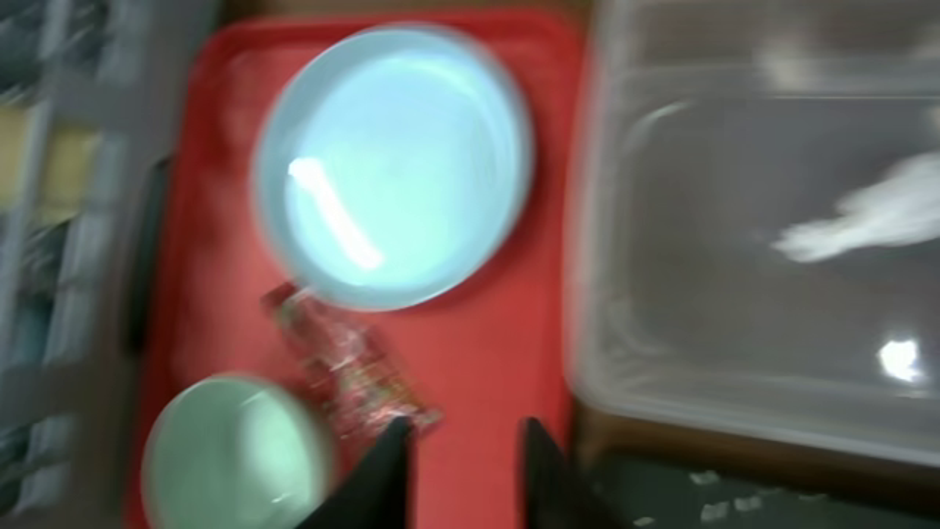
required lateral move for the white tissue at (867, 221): right
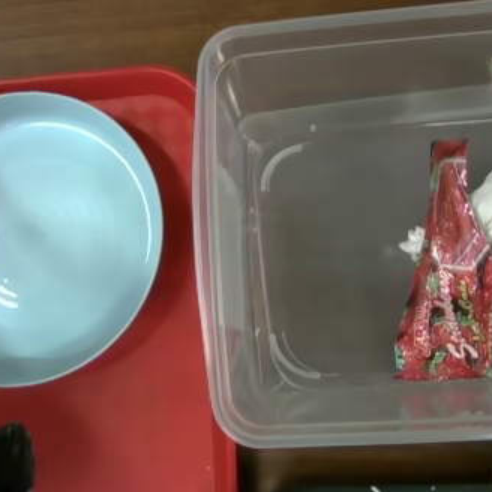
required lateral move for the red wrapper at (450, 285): right
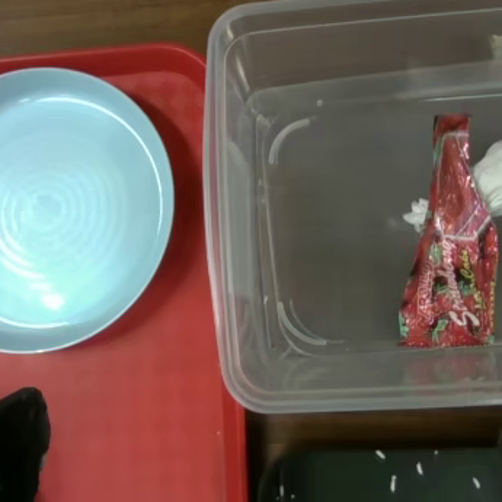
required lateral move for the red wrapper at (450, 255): right
